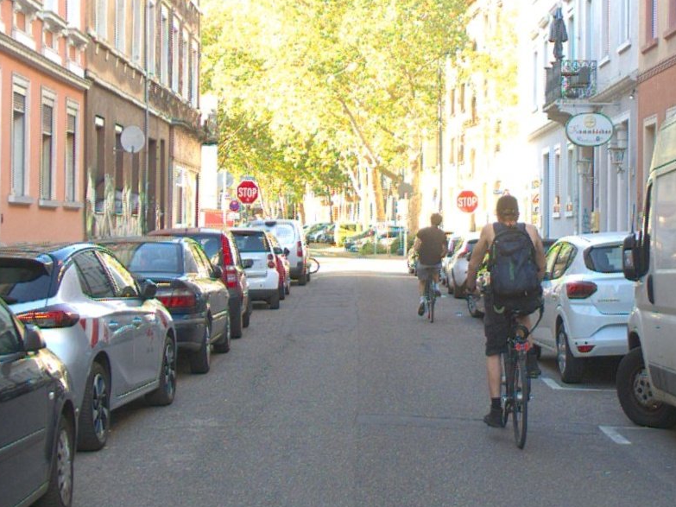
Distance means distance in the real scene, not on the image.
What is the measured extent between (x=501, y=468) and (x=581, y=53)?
1180 inches

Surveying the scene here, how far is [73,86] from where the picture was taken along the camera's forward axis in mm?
28591

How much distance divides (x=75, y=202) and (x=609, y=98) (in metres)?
12.9

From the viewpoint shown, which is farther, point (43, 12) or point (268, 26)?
point (268, 26)

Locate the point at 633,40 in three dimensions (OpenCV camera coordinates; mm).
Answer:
(6525, -4480, 30438)

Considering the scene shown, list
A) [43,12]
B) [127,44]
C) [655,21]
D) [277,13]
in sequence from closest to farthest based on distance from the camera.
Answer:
[43,12] < [655,21] < [127,44] < [277,13]

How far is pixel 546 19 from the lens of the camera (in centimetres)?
4402

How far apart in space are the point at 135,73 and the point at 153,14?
4166 millimetres

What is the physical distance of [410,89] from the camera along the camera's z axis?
76.0m

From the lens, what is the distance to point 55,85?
26957mm

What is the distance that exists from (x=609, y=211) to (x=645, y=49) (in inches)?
248

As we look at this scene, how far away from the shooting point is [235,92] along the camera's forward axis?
257 ft

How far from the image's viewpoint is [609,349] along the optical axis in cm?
1426

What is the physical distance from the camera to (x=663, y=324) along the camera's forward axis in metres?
10.5

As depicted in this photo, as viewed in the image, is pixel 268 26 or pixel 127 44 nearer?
pixel 127 44

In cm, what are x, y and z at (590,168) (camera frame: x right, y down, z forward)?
(633, -202, 3475)

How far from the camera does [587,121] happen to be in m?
31.8

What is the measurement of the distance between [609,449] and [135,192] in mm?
28401

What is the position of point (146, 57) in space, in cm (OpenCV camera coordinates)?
(-519, -508, 3803)

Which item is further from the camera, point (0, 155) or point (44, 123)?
point (44, 123)

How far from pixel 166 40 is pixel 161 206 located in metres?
5.01

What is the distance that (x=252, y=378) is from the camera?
14.6 m

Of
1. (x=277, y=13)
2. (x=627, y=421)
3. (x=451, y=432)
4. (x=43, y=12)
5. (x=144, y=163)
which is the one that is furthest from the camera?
(x=277, y=13)
